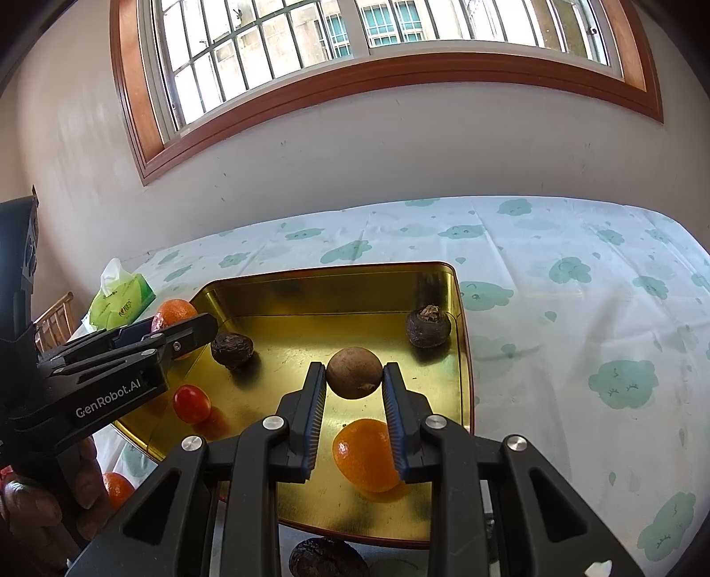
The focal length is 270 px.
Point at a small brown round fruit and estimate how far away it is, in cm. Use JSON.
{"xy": [355, 372], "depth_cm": 11.3}
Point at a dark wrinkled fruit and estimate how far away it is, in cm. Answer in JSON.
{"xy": [428, 327], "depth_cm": 18.6}
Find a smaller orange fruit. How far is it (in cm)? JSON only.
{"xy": [366, 454], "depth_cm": 11.5}
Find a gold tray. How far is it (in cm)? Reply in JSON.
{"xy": [329, 288], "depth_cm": 23.1}
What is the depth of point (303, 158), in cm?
55.2
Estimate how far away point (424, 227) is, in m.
0.359
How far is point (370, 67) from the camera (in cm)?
39.0
